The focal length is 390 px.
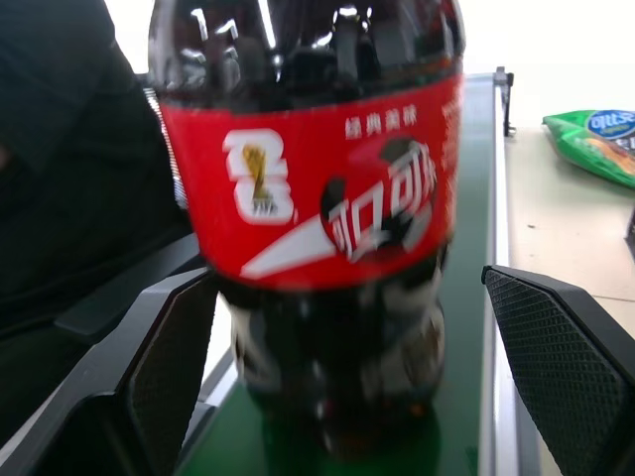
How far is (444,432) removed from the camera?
0.11m

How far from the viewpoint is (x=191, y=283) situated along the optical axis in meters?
0.08

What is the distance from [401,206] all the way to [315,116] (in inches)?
0.97

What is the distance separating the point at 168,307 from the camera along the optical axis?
0.236 feet

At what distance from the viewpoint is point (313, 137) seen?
2.59 inches

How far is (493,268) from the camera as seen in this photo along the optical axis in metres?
0.10

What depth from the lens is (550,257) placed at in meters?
0.28

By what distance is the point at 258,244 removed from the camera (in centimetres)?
7.7

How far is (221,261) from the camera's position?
87 millimetres

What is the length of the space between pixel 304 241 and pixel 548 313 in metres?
0.05

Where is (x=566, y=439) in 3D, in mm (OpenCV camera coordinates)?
(44, 36, 69)

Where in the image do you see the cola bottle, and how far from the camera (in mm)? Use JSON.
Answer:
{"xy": [323, 228], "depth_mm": 73}

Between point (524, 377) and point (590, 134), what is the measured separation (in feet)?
1.23

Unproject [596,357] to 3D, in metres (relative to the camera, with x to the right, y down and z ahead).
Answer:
(0.044, 0.019, 0.061)

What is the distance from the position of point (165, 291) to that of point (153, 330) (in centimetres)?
1.2

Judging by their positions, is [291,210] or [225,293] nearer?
[291,210]

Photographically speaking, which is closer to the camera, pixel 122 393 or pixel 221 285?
pixel 122 393

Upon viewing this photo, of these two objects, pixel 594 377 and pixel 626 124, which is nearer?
pixel 594 377
